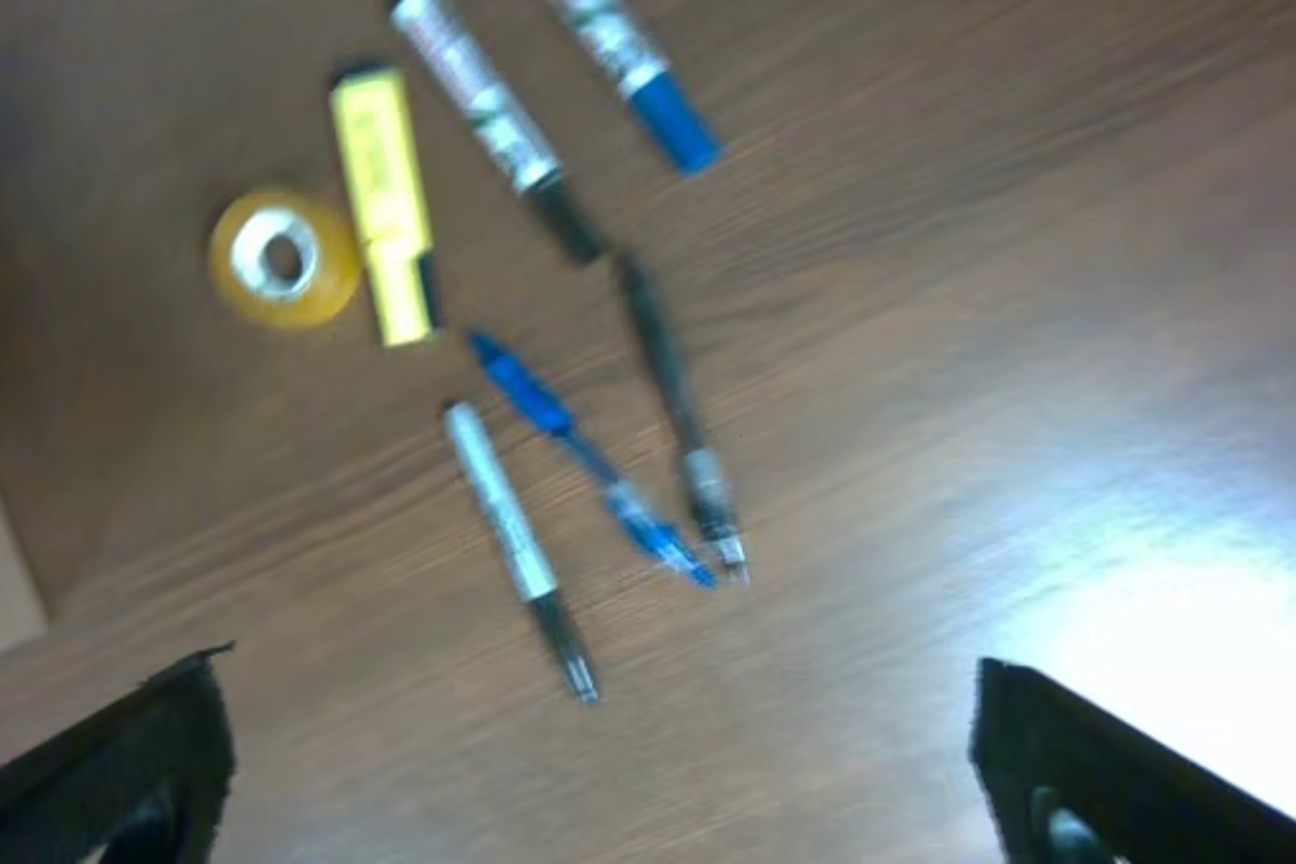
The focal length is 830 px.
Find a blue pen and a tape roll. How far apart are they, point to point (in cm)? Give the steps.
Blue pen: at (654, 534), depth: about 34.2 cm
Tape roll: at (288, 270), depth: about 35.6 cm
Offset across the image: about 19.3 cm
Depth offset = 35.6 - 34.2 = 1.4 cm
Total distance = sqrt(offset across the image^2 + depth offset^2) = sqrt(19.3^2 + 1.4^2) = 19.4 cm
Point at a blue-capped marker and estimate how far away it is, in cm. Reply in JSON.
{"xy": [613, 39], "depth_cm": 33.1}
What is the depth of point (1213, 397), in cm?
32.9
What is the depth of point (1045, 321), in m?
0.33
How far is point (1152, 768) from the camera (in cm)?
6.8
